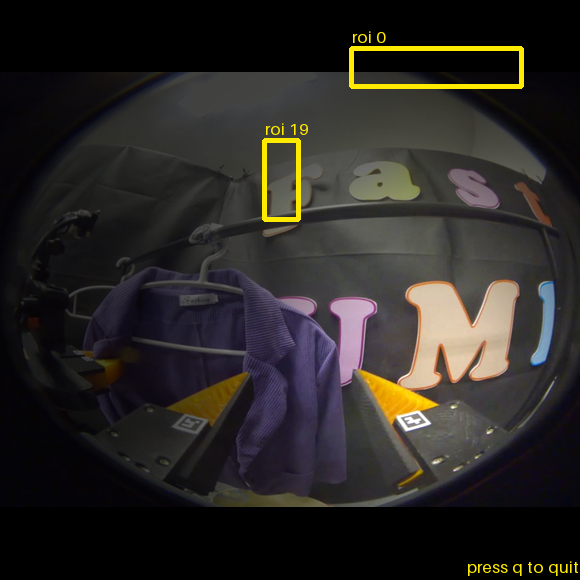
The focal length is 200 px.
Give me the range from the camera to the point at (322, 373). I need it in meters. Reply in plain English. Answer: I'd say 0.263 m.
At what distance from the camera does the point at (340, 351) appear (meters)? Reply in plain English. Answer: 0.477 m from the camera.
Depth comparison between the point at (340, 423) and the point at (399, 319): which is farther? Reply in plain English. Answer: I think the point at (399, 319).
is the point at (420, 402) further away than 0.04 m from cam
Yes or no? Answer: yes
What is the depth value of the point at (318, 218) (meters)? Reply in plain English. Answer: That's 0.188 m.
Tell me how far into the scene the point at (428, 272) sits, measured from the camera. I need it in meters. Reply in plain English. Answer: That's 0.380 m.
